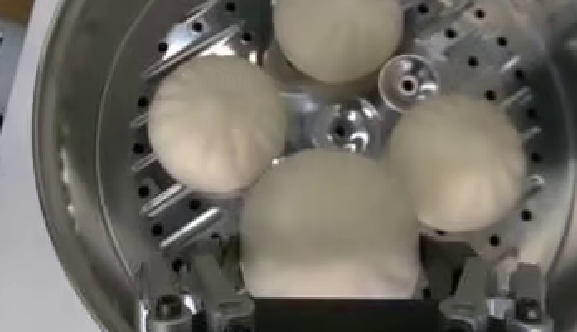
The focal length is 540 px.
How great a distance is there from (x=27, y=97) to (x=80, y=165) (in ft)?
0.79

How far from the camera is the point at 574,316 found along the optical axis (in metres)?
0.24

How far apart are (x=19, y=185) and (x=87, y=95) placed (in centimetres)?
21.6

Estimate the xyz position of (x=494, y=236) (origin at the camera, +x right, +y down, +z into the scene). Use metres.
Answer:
(0.119, 0.040, 0.314)

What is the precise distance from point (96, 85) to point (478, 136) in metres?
0.21

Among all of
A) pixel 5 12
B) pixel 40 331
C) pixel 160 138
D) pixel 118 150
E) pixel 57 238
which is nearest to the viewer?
pixel 57 238

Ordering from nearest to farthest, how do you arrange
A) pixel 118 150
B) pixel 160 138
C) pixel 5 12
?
1. pixel 160 138
2. pixel 118 150
3. pixel 5 12

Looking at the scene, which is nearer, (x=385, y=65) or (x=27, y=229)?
(x=385, y=65)

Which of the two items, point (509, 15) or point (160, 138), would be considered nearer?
point (160, 138)

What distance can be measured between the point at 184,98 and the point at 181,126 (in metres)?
0.01

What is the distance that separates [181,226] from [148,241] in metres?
0.02

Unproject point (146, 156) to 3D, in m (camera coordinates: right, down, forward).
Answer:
(-0.082, -0.006, 0.319)

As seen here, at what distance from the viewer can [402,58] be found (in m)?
0.33

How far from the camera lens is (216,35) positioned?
334 millimetres

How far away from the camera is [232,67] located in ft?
0.95

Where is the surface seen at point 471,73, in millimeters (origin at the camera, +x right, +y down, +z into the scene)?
(114, -57, 329)

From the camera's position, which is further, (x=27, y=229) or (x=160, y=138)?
(x=27, y=229)

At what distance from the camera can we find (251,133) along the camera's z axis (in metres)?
0.28

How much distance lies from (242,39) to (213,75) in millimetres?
60

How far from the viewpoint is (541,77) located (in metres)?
0.32

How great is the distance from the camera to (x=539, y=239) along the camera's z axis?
0.31m

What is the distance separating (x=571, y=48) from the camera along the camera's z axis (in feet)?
0.97

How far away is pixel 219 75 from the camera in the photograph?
0.933 feet
